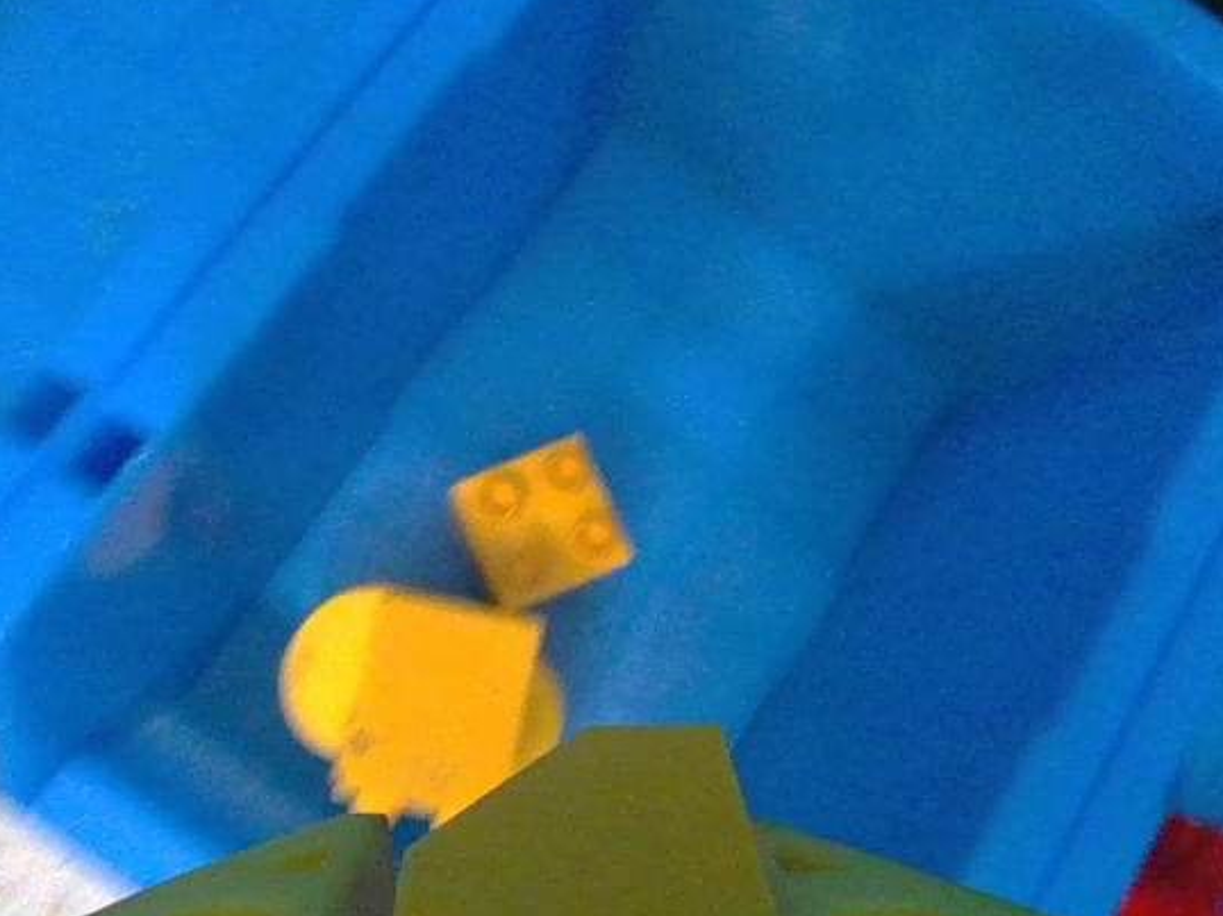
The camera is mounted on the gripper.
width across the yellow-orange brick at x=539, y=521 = 0.034 meters.
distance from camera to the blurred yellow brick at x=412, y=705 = 0.167 meters.
